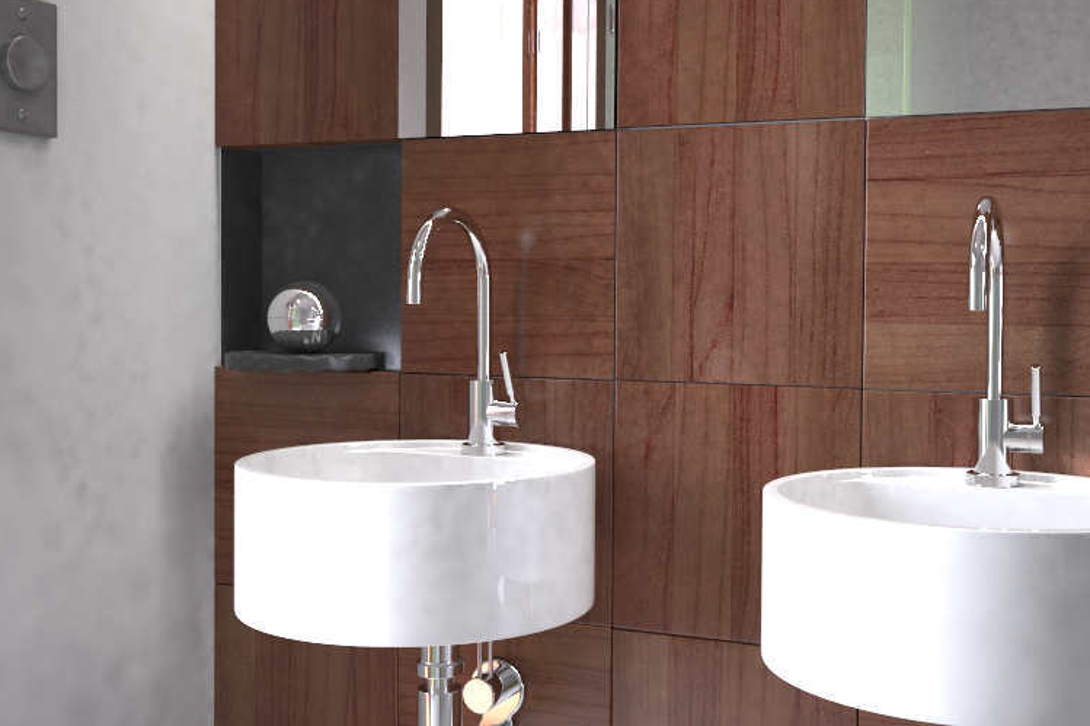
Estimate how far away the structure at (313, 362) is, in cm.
182.1
